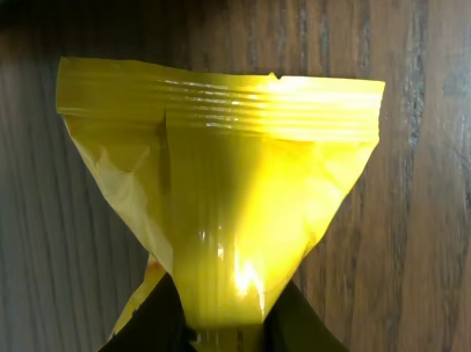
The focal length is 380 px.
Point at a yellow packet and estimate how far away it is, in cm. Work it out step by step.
Location: (225, 155)
Opposite edges: (199, 328), (221, 74)
Size in the image = √((221 - 199)² + (328 - 74)²) = 255 px
Real size ≈ 5.0 cm
Depth = focal length · real size / size in the image = 380 · 5.0 / 255 = 7.5 cm
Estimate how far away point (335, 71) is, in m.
0.09
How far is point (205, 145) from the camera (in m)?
0.08
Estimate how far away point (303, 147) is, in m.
0.08
